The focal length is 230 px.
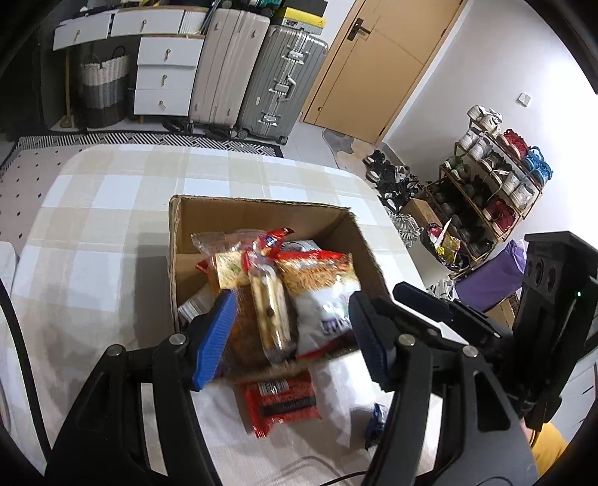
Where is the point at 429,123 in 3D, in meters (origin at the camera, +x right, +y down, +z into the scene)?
(1.519, -1.218, 1.997)

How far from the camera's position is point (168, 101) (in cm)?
116.8

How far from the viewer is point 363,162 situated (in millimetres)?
2201

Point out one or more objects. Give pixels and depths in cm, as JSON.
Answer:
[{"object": "open brown cardboard box", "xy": [262, 216], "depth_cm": 26.3}, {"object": "checked tablecloth", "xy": [111, 209], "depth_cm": 29.0}]

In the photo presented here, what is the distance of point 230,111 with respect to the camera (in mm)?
1373

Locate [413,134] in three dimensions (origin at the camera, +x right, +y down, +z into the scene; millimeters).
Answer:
(1424, -1167, 2238)

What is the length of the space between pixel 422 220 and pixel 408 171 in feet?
3.062

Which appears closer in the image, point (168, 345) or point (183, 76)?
point (168, 345)

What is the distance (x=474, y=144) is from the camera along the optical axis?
126.2 centimetres

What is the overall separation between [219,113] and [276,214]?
1.437 meters

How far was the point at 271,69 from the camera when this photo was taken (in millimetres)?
1164

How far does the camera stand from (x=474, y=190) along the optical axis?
4.479 feet

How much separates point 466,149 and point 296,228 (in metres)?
1.831

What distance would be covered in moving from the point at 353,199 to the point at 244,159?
278mm

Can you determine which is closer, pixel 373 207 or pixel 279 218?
pixel 279 218

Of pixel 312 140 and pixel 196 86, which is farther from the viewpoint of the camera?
pixel 312 140

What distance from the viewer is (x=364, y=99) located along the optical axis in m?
2.128

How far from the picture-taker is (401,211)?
1681mm
